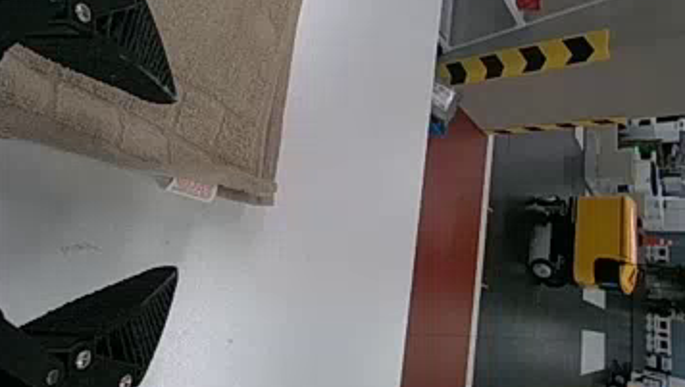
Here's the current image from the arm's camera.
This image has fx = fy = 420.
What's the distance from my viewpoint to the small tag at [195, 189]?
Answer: about 23.0 cm
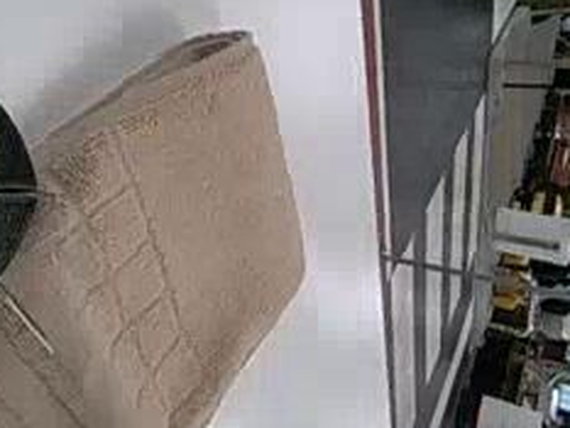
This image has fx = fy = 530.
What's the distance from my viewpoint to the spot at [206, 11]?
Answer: about 31.6 cm
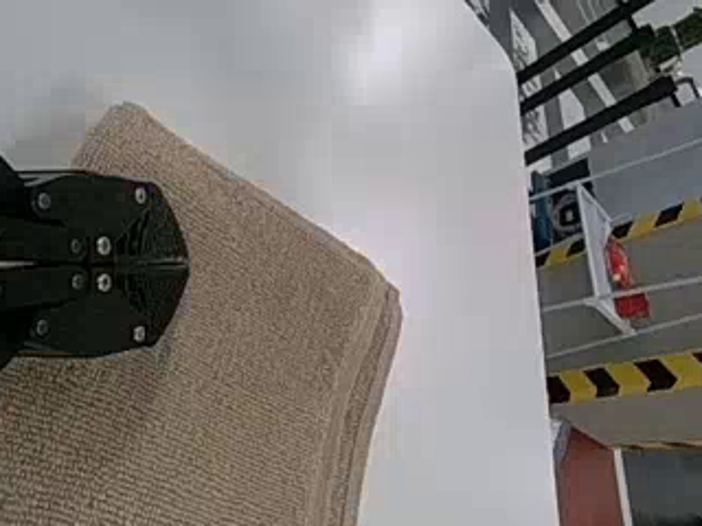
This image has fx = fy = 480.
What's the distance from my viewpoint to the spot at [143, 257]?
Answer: about 17.6 cm
